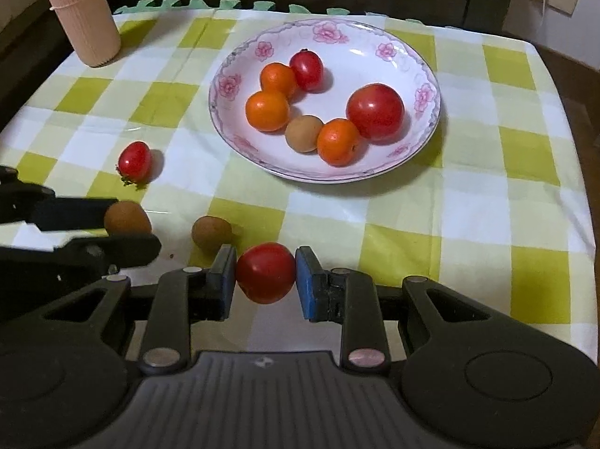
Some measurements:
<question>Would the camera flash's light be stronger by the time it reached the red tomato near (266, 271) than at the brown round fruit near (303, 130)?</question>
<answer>yes</answer>
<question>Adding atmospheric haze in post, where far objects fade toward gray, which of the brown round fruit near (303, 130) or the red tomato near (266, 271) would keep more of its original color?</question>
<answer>the red tomato</answer>
